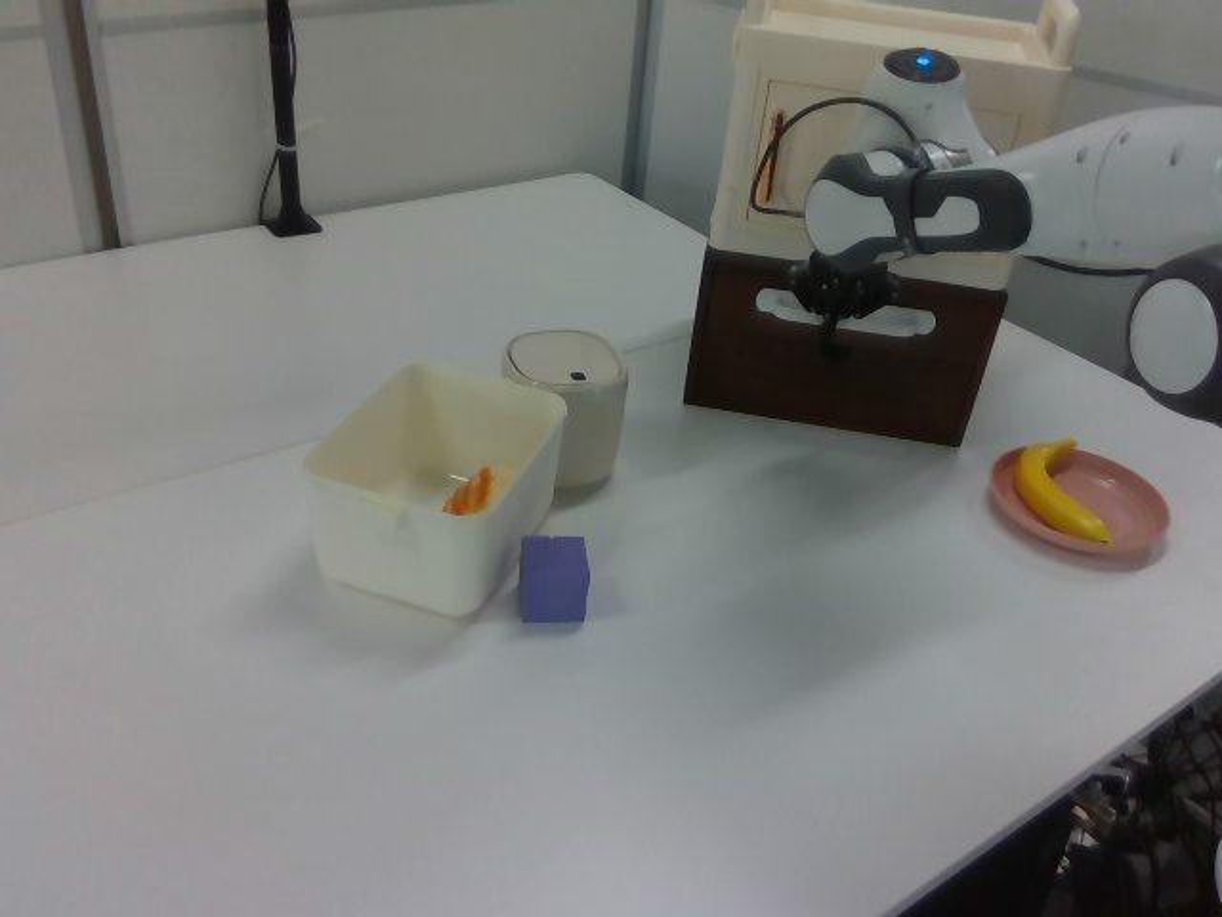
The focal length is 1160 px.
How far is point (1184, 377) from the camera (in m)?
0.669
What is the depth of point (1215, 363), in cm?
65.2
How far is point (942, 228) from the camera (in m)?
0.892
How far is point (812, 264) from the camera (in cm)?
122.8
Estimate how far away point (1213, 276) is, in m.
0.658
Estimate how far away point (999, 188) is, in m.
0.839
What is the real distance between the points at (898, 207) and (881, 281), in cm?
31.3
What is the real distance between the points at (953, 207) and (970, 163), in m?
0.151
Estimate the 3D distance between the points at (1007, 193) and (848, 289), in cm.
41.5
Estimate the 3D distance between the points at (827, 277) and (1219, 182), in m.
0.549
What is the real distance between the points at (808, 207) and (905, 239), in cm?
11.8
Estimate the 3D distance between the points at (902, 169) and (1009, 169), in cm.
15.6
